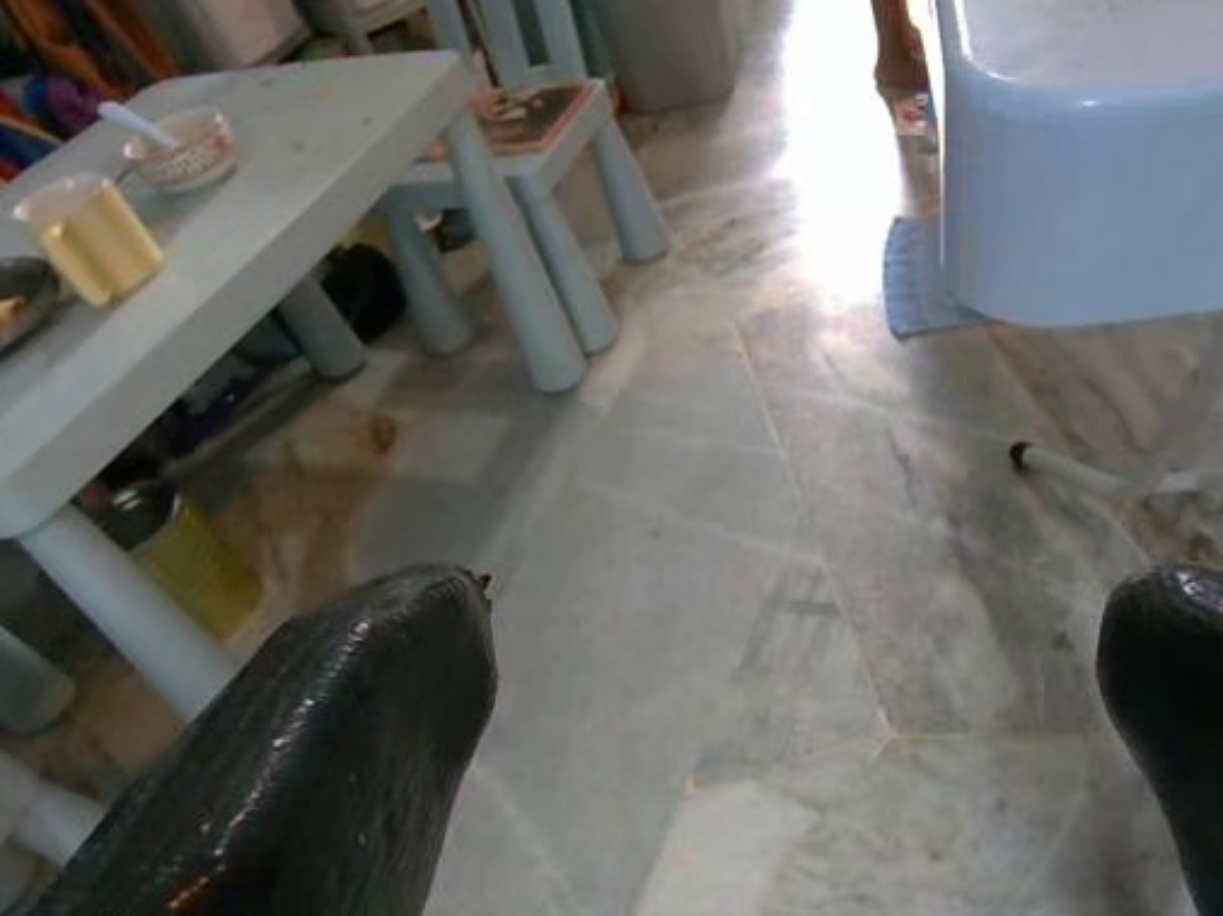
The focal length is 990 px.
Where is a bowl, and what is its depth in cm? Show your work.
Location: (206, 155)
Endpoints: (134, 168), (233, 135)
Span in pixels = sqrt((233 - 134)^2 + (168 - 135)^2) = 104 px
Physical span ≈ 10.0 cm
Distance = focal length * physical span / span in pixels = 990 * 10.0 / 104 = 95.2 cm
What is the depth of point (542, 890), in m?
0.91
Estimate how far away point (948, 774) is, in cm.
90.3
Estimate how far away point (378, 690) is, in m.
0.07
